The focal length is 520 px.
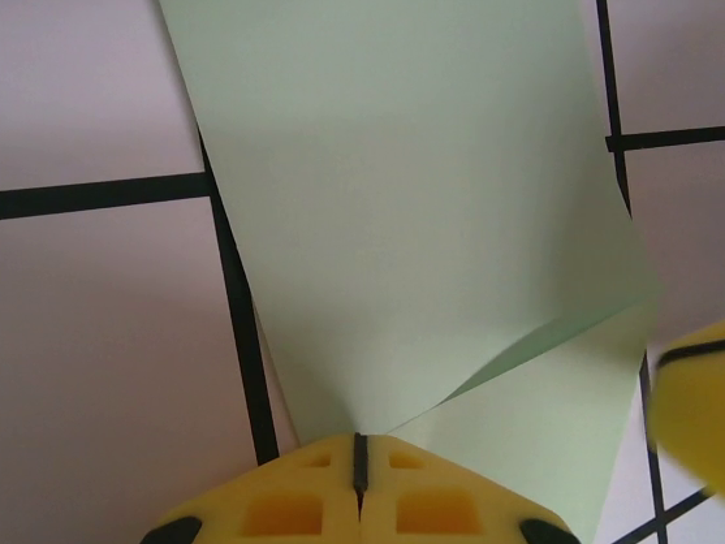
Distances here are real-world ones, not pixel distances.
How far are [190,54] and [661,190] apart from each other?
121 mm

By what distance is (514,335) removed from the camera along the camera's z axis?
0.114m

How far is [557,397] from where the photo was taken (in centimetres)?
12.0

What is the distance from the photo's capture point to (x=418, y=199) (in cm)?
10.2

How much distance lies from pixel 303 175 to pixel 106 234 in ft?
0.111

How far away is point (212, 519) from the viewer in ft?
0.209

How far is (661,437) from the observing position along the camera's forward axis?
8.7 centimetres

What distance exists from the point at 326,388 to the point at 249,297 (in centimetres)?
2.2

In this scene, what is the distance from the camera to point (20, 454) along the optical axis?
72mm

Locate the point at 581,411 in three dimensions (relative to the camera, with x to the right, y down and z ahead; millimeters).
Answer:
(52, 34, 124)

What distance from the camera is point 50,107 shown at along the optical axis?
0.074 meters

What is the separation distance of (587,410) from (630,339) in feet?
0.074

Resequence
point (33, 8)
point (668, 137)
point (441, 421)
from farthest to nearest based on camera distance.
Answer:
point (668, 137)
point (441, 421)
point (33, 8)

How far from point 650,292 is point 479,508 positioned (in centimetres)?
9.4

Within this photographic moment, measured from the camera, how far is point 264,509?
0.072 m

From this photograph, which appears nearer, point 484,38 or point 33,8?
point 33,8

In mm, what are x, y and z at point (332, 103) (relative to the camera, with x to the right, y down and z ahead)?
(-6, -31, 94)

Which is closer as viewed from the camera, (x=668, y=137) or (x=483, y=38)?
(x=483, y=38)

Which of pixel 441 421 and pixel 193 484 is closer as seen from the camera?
pixel 193 484

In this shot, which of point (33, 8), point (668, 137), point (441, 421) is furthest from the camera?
point (668, 137)

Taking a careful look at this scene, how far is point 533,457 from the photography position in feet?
0.382

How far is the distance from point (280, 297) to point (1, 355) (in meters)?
0.042

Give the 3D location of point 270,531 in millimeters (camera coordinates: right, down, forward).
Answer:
(-13, 38, 74)
